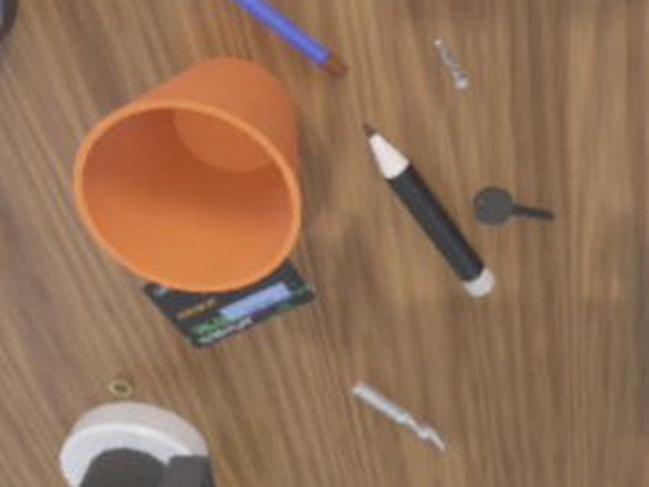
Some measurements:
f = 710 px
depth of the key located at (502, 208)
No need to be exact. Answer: 37 cm
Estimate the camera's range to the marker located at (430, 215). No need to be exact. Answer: 36 cm
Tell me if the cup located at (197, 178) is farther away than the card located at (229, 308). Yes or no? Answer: No
